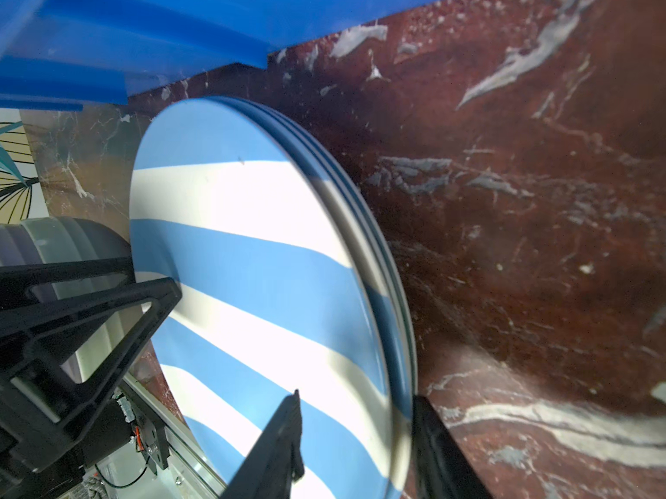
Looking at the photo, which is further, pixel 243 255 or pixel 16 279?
pixel 16 279

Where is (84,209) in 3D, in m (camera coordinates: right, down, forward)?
(-0.313, -0.048, 0.394)

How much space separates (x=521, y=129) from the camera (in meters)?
0.08

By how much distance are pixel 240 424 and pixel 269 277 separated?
10.1 centimetres

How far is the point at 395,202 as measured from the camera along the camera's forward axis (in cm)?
11.7

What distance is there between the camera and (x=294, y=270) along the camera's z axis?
0.11 meters

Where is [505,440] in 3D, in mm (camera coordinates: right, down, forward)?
(67, 69, 111)

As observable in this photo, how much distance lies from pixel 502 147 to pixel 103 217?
41.4cm

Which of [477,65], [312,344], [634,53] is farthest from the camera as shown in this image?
[312,344]

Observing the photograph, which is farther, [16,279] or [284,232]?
[16,279]

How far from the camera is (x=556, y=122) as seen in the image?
0.08 m

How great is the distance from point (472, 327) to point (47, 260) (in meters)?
0.29

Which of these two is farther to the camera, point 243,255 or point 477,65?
point 243,255

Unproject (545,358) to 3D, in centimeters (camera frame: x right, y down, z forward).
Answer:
(7.2, 3.5, 9.5)

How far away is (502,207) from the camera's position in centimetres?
9.3

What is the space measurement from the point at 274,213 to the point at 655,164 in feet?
0.36

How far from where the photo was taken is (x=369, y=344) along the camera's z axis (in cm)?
8.4

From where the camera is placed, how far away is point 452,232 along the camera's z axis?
0.345 feet

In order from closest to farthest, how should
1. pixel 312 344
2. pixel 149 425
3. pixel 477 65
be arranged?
1. pixel 477 65
2. pixel 312 344
3. pixel 149 425

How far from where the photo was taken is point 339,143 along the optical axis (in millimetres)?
127

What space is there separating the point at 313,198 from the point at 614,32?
8.7 centimetres

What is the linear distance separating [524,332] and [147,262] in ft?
0.70

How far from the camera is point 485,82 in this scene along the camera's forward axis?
87 millimetres
